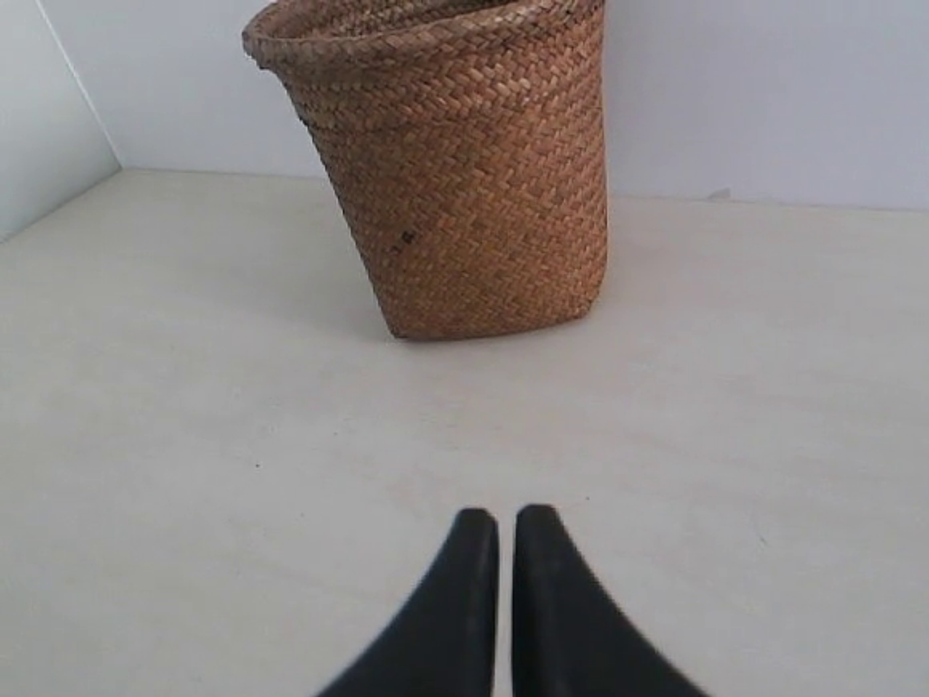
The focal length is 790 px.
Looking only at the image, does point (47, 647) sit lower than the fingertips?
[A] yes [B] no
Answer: [A] yes
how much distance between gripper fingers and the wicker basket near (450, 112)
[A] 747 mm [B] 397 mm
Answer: [B] 397 mm
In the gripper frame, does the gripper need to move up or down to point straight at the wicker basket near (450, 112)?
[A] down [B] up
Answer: [B] up
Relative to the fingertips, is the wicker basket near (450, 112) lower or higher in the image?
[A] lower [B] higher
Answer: [B] higher
